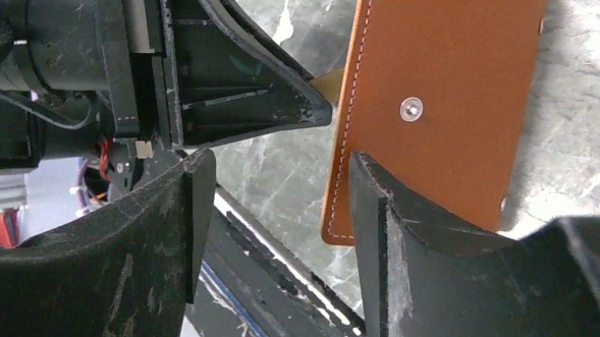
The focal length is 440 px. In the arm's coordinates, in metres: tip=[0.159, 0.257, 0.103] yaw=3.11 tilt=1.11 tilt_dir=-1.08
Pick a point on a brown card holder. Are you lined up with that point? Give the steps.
Brown card holder: pixel (444, 38)
Where the gripper would land, going straight down: (424, 145)
Gap right in the picture ≈ 0.032 m
Gap up in the picture ≈ 0.044 m
Picture right, in the arm's axes = (cos(yaw), sin(yaw)) = (cos(3.11), sin(3.11)) = (-1.000, 0.032)
Picture up, in the arm's axes = (-sin(yaw), cos(yaw)) = (-0.032, -1.000)
Move = gap right * picture right + gap up * picture up = 0.032 * (-1.000, 0.032) + 0.044 * (-0.032, -1.000) = (-0.033, -0.043) m
Goal = tip + move = (0.159, 0.257) + (-0.033, -0.043) = (0.126, 0.214) m
Distance to move = sqrt((-0.033)^2 + (-0.043)^2) = 0.054 m
Lined up (within 0.02 m)? 0.054 >= 0.02, so no
